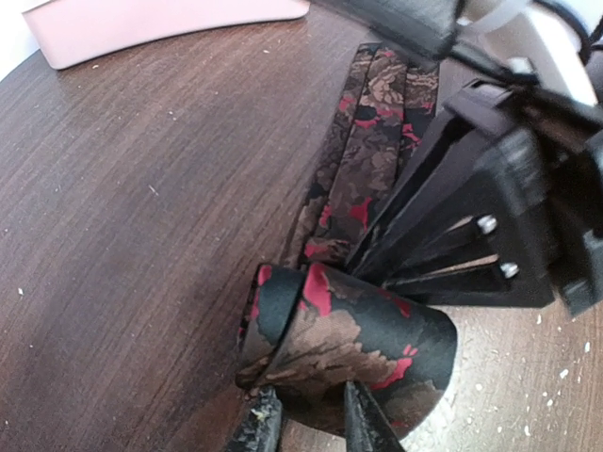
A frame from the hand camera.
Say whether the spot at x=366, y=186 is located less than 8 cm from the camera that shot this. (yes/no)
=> no
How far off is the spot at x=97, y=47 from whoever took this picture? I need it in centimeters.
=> 22.6 cm
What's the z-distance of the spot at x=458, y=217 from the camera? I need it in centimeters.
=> 8.3 cm
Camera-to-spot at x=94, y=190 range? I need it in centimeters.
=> 17.0 cm
